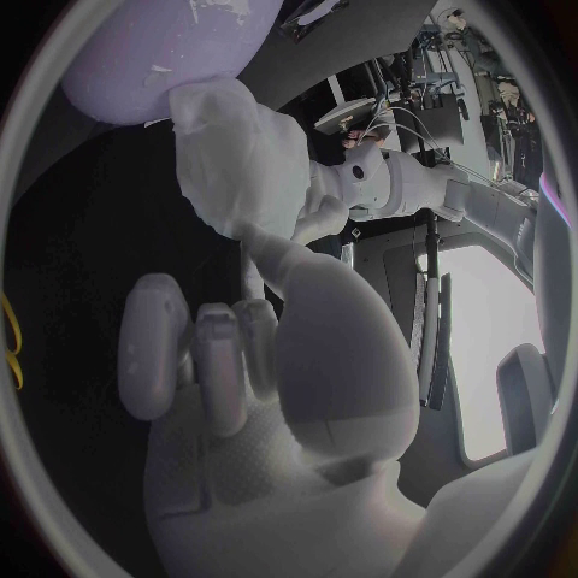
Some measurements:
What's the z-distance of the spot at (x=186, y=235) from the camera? It's about 56.3 cm away.
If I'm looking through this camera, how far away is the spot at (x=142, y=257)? Somewhere near 41.4 cm.
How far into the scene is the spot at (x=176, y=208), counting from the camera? I'd estimate 52.3 cm.
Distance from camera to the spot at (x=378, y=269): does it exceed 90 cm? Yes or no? Yes
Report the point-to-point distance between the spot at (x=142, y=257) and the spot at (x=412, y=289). Best guess: 227.7 cm.
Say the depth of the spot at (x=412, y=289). I'd estimate 155.9 cm.
